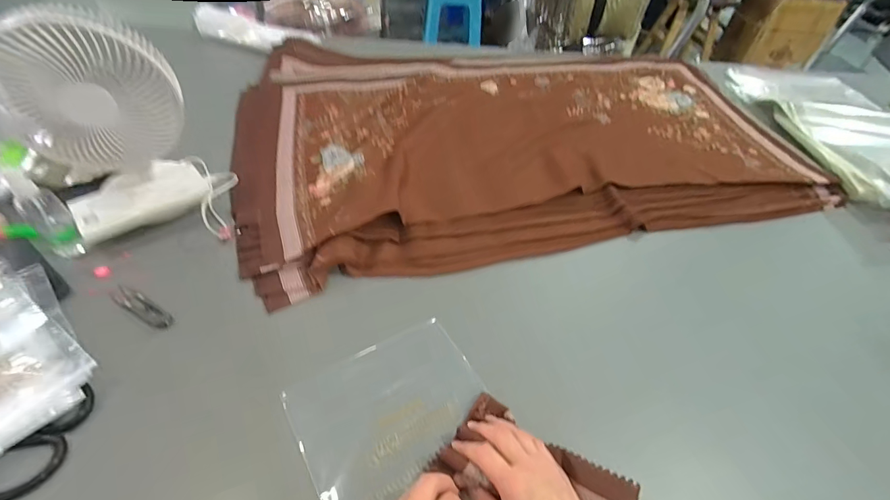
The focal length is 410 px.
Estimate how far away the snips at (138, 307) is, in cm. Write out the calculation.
Opposite edges: (115, 289), (171, 326)
Physical size ≈ 8.1 cm
Size in pixels = √((171 − 115)² + (326 − 289)²) = 67 px
Depth = focal length × physical size ÷ size in pixels = 410 × 8.1 ÷ 67 = 49.6 cm
